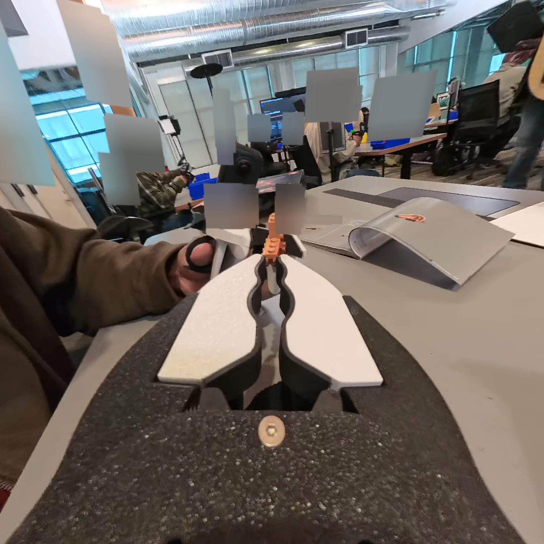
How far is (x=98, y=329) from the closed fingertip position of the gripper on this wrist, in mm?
326

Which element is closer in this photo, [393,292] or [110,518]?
[110,518]

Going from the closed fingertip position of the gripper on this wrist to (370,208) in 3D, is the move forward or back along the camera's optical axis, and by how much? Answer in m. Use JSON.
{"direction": "forward", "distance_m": 0.363}

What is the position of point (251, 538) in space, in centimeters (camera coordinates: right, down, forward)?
(-0.3, 4.3, 3.7)

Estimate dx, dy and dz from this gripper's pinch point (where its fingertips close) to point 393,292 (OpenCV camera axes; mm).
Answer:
(139, 32, 117)

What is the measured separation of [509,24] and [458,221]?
8.389 feet

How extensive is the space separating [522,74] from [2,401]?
4.232 m

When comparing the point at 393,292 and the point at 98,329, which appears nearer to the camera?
the point at 393,292

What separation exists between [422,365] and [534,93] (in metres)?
0.434

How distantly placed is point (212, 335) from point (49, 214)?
12.525 ft

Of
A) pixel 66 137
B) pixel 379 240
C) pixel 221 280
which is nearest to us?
pixel 221 280

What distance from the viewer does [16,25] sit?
2658mm

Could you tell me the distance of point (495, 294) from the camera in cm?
22.7

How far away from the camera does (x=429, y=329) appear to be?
20.8 centimetres

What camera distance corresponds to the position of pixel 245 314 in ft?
0.280

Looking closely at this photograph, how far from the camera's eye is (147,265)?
0.307 m

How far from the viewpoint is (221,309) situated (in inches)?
3.43

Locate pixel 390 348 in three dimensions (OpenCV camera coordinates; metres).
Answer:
(0.038, 0.025, 0.074)

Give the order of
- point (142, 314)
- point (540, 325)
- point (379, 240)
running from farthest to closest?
point (379, 240), point (142, 314), point (540, 325)

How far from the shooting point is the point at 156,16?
333.3 centimetres

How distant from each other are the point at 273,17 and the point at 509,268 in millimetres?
5801

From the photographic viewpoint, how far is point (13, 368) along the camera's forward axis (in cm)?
21.5

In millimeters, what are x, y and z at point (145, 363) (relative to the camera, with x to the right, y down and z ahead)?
(-37, 27, 67)

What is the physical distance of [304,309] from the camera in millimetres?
89

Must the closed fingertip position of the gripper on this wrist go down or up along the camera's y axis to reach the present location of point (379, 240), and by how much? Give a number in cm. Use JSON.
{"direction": "up", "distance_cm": 4.1}

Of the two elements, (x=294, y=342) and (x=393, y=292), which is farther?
(x=393, y=292)

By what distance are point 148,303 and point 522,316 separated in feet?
1.323
